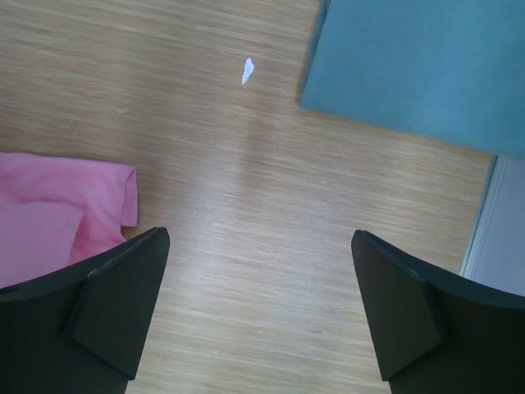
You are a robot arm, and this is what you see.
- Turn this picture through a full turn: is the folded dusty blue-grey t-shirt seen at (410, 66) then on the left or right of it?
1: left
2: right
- 2
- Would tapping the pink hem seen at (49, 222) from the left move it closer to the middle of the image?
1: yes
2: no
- 1
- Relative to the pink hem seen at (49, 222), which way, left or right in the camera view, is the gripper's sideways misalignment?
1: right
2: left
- 1
